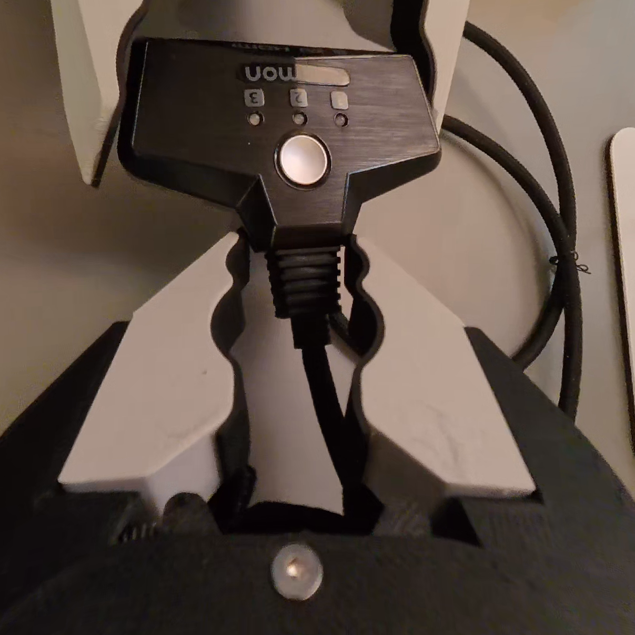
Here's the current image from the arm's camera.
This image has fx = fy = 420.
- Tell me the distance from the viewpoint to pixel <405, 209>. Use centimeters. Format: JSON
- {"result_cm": 20.8}
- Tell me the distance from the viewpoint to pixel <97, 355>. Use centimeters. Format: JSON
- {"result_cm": 8.3}
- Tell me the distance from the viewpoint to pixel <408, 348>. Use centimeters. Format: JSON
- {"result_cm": 8.9}
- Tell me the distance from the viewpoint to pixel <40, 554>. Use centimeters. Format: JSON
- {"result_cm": 5.5}
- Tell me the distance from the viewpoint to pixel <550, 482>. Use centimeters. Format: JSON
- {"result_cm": 6.8}
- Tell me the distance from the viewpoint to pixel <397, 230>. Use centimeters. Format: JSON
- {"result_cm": 20.4}
